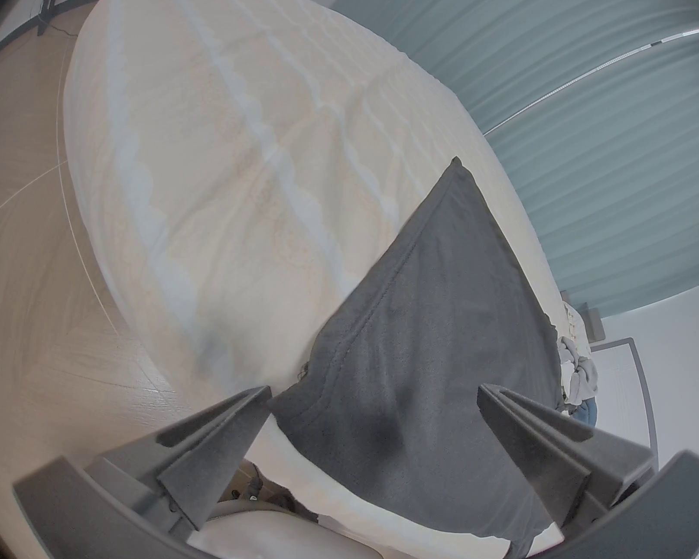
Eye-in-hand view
How much distance separates the camera from the spot at (503, 156)? Reply in plain English.
Approximately 1.127 m.
In this image, which is closer: the spot at (456, 294) or the spot at (284, 265)? Reply in plain English.
The spot at (284, 265), I think.
Give the depth of the spot at (381, 486) relative to the camera. Reply in plain English.
0.095 m.
Distance of the spot at (359, 292) relative to the spot at (503, 156)? Reply in plain English.
About 1.604 m.
Work out whether the spot at (359, 292) or the spot at (576, 273) is the more distant one. Reply in plain English.
The more distant is the spot at (576, 273).
The spot at (381, 486) to the spot at (573, 292), how far? Reply in plain English.
About 2.052 m apart.
Give me the depth of the spot at (573, 292). Reply in plain English.
Looks like 1.235 m.
